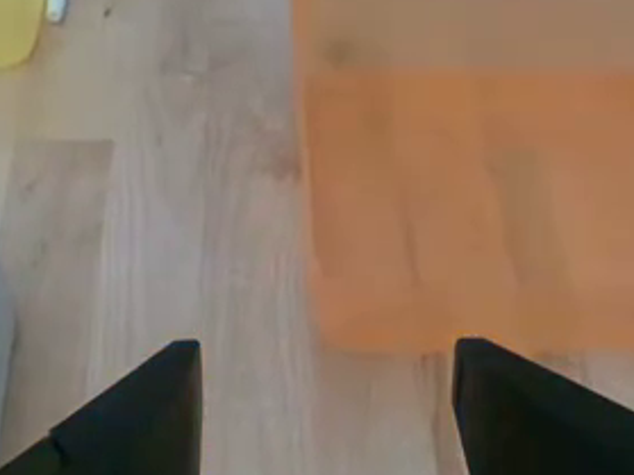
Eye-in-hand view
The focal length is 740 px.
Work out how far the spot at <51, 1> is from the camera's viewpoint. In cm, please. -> About 40.5 cm.
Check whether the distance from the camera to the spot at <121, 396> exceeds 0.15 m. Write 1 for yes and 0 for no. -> 0
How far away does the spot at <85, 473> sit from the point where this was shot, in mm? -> That's 66 mm.
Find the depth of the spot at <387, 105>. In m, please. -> About 0.387 m.
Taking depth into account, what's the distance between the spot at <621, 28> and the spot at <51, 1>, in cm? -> It's about 30.9 cm.
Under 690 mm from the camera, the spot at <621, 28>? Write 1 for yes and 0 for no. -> 1
